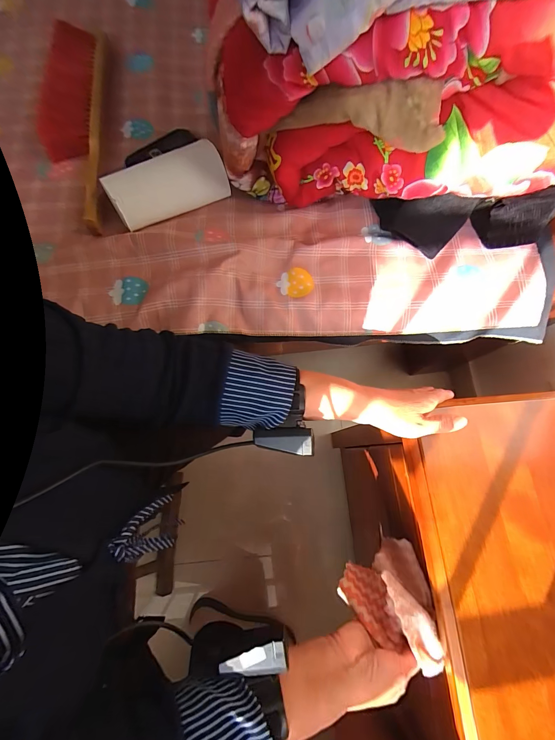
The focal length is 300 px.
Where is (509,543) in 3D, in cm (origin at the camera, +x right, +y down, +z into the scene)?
(27.1, 20.4, 35.6)

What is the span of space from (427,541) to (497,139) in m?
0.478

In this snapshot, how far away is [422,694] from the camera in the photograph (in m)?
0.388

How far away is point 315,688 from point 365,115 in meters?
0.583

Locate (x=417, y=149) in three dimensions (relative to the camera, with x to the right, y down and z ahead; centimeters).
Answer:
(14.8, -23.3, 32.1)

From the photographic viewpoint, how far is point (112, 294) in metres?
0.403

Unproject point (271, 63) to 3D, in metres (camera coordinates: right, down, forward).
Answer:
(-0.005, -0.295, 0.292)

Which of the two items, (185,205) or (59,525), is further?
(185,205)

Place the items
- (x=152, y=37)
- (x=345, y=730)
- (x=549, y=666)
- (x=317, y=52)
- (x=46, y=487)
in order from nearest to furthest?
(x=46, y=487) < (x=317, y=52) < (x=549, y=666) < (x=152, y=37) < (x=345, y=730)

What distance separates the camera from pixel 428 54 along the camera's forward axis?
0.274 meters

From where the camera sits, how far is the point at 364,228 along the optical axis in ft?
1.453

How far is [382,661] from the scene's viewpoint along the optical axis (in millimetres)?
326

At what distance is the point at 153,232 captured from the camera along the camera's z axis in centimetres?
41.3

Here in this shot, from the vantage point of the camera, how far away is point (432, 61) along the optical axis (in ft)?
0.919

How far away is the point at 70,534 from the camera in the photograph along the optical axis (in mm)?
241

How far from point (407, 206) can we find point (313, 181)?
5.30 inches

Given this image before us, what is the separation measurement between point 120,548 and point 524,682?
0.438 meters

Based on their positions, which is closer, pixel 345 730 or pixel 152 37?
pixel 152 37

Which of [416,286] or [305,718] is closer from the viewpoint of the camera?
[305,718]

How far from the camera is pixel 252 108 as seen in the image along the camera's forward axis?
0.326m

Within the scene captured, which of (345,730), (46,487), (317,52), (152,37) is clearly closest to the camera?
(46,487)

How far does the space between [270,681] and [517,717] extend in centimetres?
25.8

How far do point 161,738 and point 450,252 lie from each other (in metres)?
0.614
